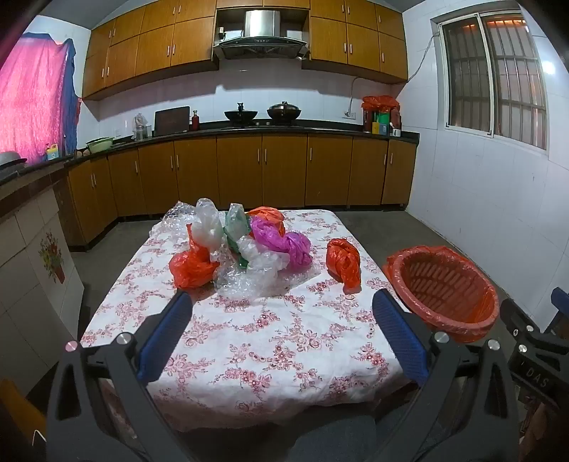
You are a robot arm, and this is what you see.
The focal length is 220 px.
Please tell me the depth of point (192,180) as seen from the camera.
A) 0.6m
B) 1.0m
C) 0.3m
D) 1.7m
D
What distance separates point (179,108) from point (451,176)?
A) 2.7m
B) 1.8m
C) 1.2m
A
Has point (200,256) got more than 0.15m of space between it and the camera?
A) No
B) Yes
B
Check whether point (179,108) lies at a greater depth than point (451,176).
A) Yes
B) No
A
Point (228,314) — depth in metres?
0.3m
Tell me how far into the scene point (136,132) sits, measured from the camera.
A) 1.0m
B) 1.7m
B
